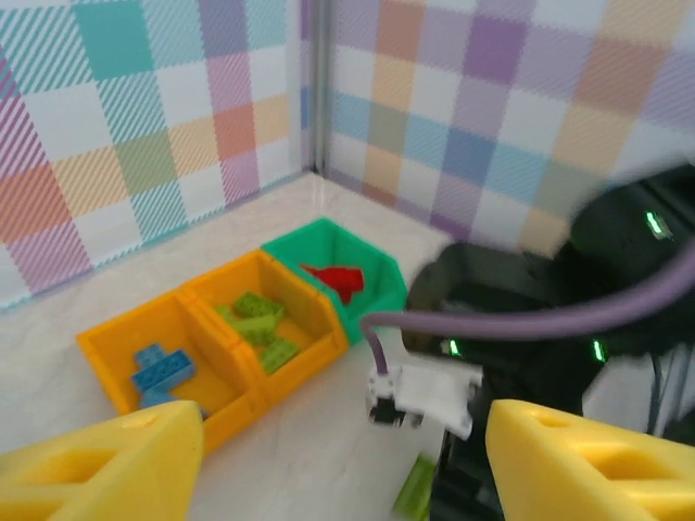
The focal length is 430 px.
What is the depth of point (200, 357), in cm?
52.4
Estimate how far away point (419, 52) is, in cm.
73.1
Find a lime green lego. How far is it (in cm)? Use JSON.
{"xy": [280, 352], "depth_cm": 52.4}
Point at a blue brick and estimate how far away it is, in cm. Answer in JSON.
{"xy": [175, 368], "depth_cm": 48.7}
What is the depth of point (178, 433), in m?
0.080
